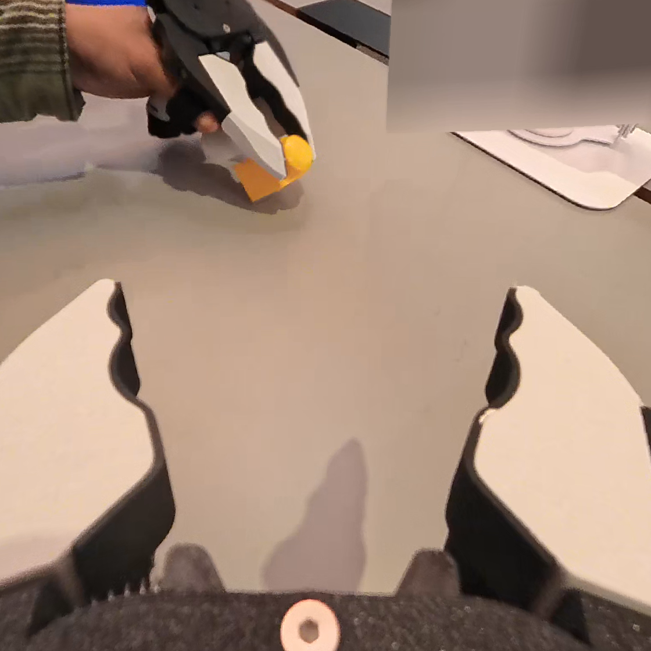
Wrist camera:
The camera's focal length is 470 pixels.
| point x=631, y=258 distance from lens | 37.1 centimeters |
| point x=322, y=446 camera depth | 25.9 centimeters |
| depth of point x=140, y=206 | 36.1 centimeters |
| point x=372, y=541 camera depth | 23.3 centimeters |
